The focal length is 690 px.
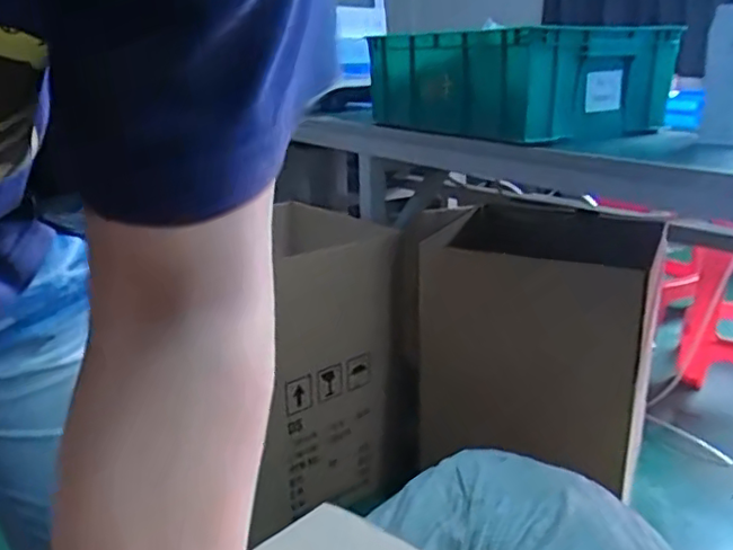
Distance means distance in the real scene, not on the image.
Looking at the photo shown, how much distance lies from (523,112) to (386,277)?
488mm

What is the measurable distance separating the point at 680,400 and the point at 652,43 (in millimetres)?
1357

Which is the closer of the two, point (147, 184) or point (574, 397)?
point (147, 184)

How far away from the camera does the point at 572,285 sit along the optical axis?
4.503ft

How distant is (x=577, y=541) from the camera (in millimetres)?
820

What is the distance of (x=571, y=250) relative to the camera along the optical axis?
4.550 feet

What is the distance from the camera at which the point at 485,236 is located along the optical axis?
168.3 cm

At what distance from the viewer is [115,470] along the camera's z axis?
0.254 m

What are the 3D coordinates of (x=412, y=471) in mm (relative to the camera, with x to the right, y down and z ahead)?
(90, 386, 1357)

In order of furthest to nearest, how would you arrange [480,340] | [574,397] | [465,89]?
1. [480,340]
2. [574,397]
3. [465,89]

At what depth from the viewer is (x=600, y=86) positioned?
121.2cm

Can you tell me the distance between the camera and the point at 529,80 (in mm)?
1071

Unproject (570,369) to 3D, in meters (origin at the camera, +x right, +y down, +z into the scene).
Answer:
(0.402, 0.186, 1.367)

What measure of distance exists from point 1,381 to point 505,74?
853mm

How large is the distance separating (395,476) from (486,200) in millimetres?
711

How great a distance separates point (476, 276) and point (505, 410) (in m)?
0.300

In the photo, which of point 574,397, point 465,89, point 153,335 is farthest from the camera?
point 574,397

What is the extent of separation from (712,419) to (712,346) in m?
0.480

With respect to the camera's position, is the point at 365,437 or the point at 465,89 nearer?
the point at 465,89

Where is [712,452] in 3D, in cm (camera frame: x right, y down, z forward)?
(85.3, 43.8, 170.6)

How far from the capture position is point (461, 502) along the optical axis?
0.882 meters

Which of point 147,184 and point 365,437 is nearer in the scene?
point 147,184

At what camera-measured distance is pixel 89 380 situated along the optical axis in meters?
0.276
